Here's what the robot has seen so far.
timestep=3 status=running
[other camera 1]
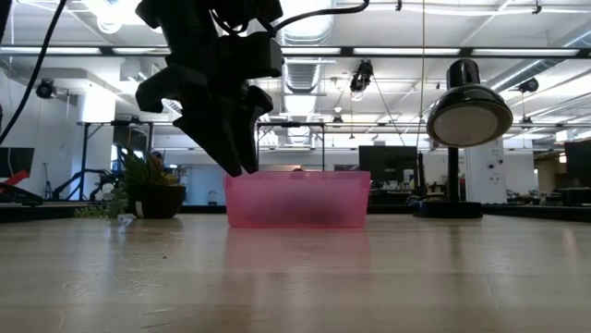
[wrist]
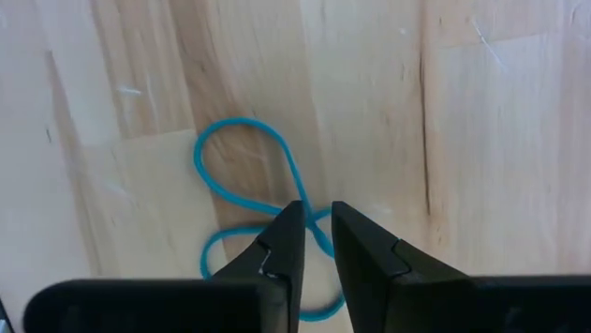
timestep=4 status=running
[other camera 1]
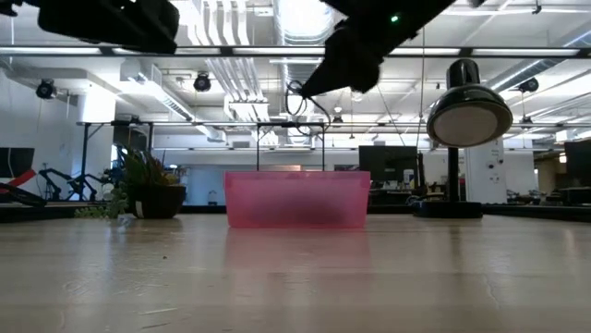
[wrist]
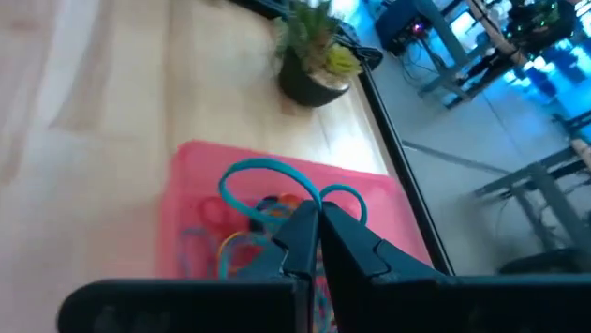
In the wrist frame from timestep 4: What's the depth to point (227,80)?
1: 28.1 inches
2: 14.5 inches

2

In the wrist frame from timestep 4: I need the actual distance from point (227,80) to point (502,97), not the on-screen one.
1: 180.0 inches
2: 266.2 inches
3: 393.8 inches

1

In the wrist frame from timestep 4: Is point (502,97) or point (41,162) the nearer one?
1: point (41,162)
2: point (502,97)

1

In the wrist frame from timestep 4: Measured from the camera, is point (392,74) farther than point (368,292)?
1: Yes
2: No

1

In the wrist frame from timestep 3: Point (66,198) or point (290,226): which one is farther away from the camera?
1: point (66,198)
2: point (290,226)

1

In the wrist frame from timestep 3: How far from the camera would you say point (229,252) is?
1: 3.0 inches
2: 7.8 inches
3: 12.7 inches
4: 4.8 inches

4

